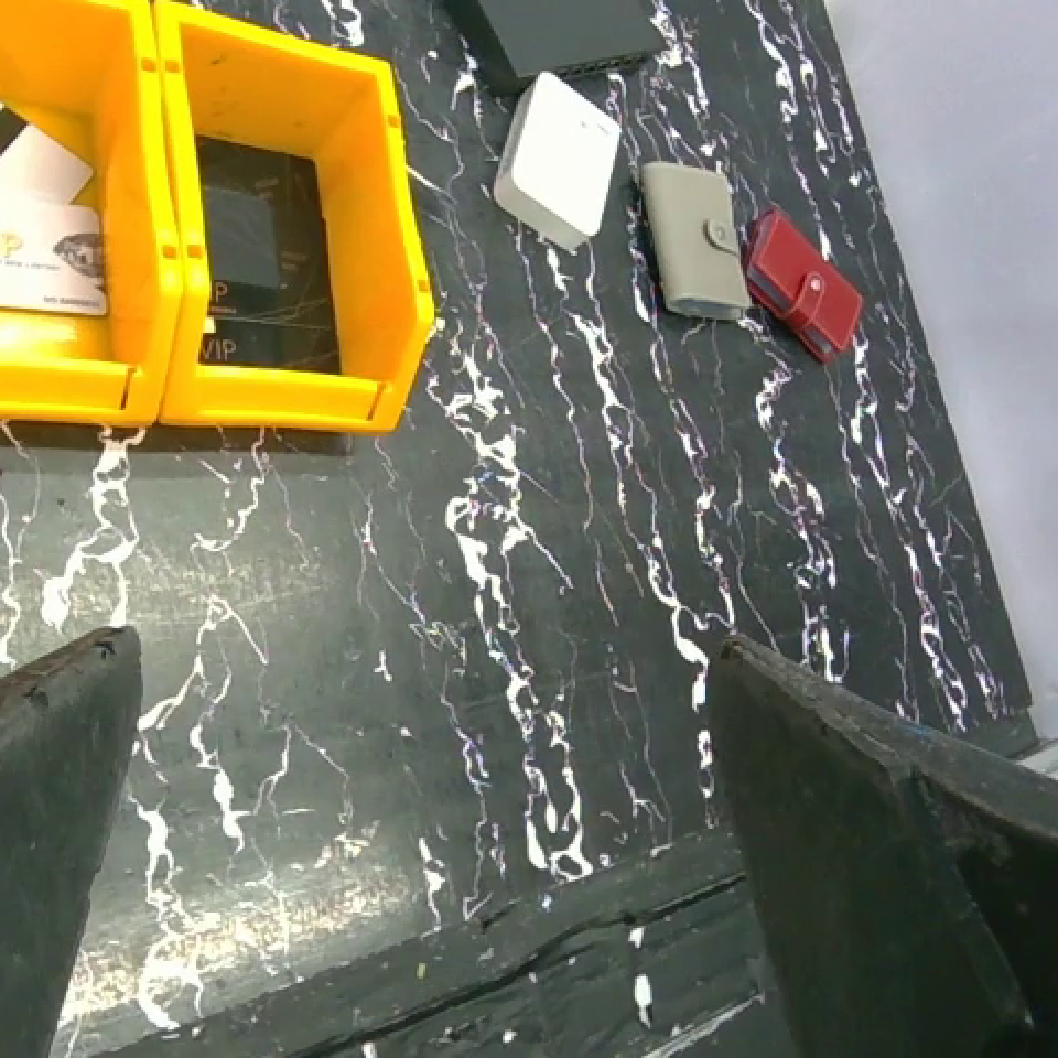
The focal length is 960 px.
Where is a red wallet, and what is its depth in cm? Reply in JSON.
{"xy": [805, 292], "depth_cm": 71.3}
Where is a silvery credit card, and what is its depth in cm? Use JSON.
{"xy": [1, 252], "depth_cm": 42.5}
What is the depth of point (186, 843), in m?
0.41
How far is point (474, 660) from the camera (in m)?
0.51
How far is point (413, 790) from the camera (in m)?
0.47
